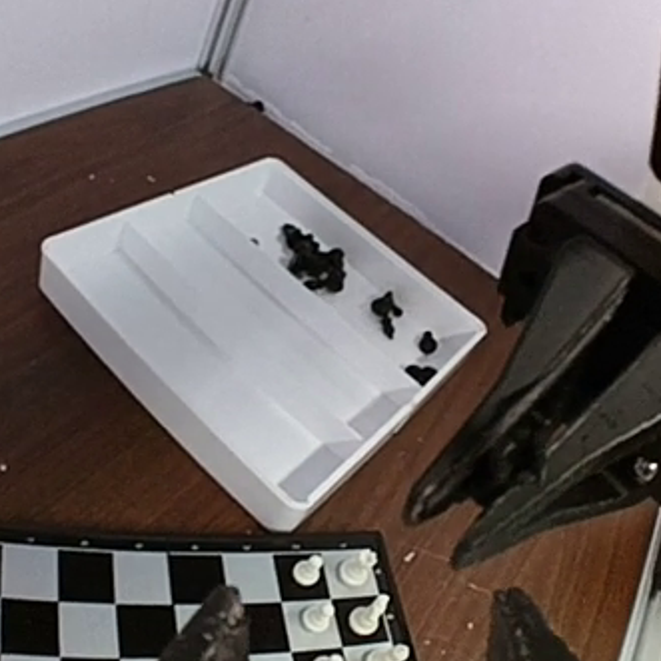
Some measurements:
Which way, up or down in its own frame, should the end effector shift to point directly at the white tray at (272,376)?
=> Down
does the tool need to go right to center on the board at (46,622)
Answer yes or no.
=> No
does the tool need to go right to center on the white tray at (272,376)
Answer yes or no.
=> No
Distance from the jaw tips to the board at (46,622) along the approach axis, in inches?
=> Approximately 5.0 in
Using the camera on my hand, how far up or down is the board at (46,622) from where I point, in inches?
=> 7.9 in down
